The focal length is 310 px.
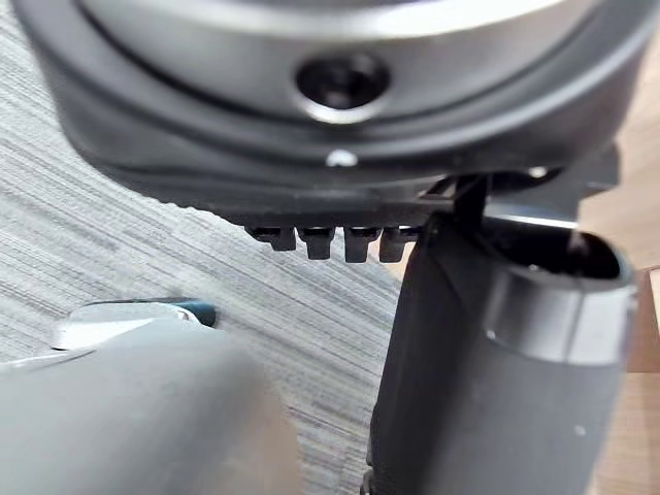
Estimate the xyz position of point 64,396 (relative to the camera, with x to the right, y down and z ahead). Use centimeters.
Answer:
(-12.1, 5.6, 13.4)

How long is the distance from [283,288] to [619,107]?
61.4 cm

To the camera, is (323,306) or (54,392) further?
(323,306)

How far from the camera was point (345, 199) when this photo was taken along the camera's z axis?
0.066 metres

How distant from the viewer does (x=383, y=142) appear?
4.8 centimetres

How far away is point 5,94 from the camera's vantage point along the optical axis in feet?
1.622

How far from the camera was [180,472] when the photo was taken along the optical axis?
0.116 m

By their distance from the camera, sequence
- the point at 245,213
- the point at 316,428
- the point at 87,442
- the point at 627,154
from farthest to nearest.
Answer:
the point at 316,428 > the point at 627,154 > the point at 87,442 > the point at 245,213

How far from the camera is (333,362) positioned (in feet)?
2.120

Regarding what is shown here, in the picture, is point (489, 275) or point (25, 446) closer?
point (489, 275)

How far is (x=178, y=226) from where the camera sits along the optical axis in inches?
22.49

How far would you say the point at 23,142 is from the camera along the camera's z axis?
49.3cm

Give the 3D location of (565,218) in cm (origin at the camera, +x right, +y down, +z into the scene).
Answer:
(3.7, -0.8, 5.1)

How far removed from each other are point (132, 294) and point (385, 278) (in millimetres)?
515

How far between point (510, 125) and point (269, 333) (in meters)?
0.600

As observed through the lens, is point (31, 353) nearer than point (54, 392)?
No

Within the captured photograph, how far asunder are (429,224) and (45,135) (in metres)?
0.711

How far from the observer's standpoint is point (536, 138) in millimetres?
47

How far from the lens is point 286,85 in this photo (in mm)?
43

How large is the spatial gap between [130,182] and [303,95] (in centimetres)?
3.9

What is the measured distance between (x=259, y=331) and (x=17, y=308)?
35.3 cm

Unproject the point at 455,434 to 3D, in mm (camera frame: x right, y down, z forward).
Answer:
(17, 25, 46)

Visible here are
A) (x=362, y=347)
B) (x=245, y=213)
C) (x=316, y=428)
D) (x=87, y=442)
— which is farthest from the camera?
(x=362, y=347)
